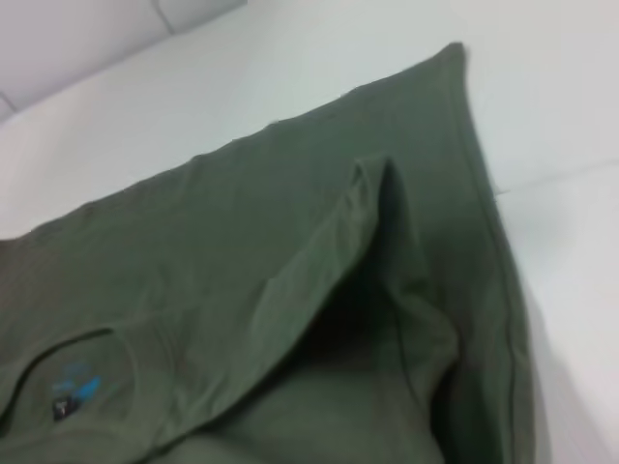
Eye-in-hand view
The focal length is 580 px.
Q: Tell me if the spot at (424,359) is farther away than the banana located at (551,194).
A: banana not found
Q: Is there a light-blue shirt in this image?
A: no
